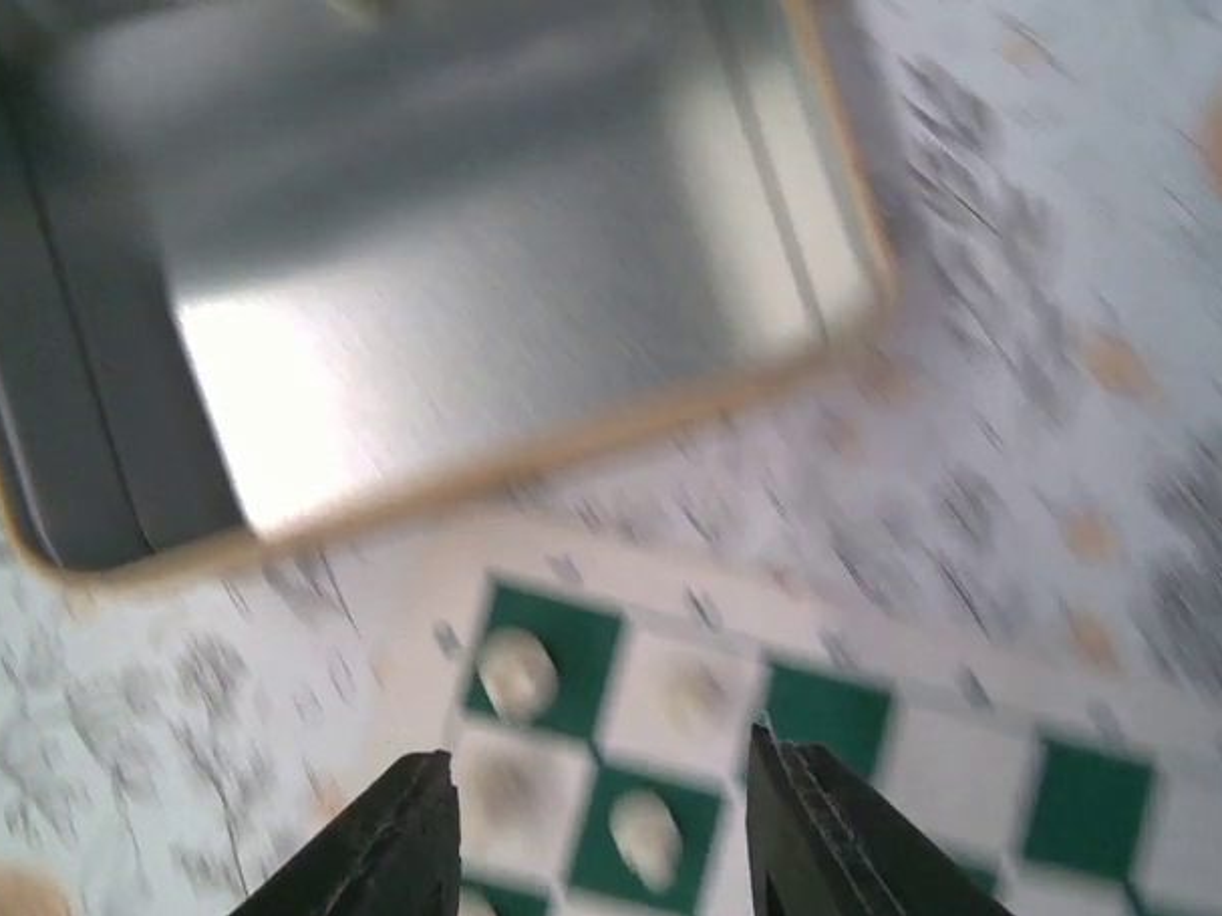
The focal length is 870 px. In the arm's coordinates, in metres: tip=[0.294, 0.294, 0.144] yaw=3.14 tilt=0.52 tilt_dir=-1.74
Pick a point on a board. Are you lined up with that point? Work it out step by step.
Board: pixel (1142, 814)
Going straight down, the gripper lands at: (583, 659)
Offset right in the picture ~ 0.148 m
Offset up in the picture ~ -0.045 m
Picture right, in the arm's axes = (cos(yaw), sin(yaw)) = (cos(3.14), sin(3.14)) = (-1.000, 0.002)
Picture up, in the arm's axes = (-sin(yaw), cos(yaw)) = (-0.002, -1.000)
Move = offset right * picture right + offset up * picture up = 0.148 * (-1.000, 0.002) + (-0.045) * (-0.002, -1.000) = (-0.148, 0.045) m
Goal = tip + move = (0.294, 0.294) + (-0.148, 0.045) = (0.146, 0.339) m
Distance to move = sqrt((-0.148)**2 + 0.045**2) = 0.155 m
Lined up (within 0.02 m)? 0.155 >= 0.02, so no
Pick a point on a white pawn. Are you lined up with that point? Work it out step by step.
White pawn: pixel (520, 675)
Going straight down, the gripper lands at: (583, 659)
Offset right in the picture ~ -0.016 m
Offset up in the picture ~ -0.003 m
Picture right, in the arm's axes = (cos(yaw), sin(yaw)) = (cos(3.14), sin(3.14)) = (-1.000, 0.002)
Picture up, in the arm's axes = (-sin(yaw), cos(yaw)) = (-0.002, -1.000)
Move = offset right * picture right + offset up * picture up = -0.016 * (-1.000, 0.002) + (-0.003) * (-0.002, -1.000) = (0.016, 0.003) m
Goal = tip + move = (0.294, 0.294) + (0.016, 0.003) = (0.310, 0.297) m
Distance to move = sqrt(0.016**2 + 0.003**2) = 0.016 m
Lined up (within 0.02 m)? 0.016 < 0.02, so yes
